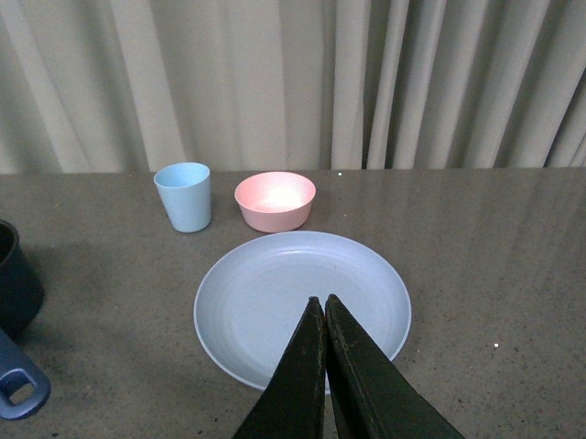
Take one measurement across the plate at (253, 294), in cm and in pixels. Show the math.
True span ≈ 22.0 cm
Edge pixels: (195, 328), (401, 280)
Apparent span = √((401 − 195)² + (328 − 280)²) = 212 px
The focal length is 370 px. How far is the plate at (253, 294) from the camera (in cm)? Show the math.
Depth = focal length × true span / apparent span = 370 × 22.0 / 212 = 38.4 cm
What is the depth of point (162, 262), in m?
0.474
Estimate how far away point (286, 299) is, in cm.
40.5
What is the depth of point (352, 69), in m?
0.581
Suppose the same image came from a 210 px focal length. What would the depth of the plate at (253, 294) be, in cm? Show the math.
Depth = focal length × true span / apparent span = 210 × 22.0 / 212 = 21.8 cm
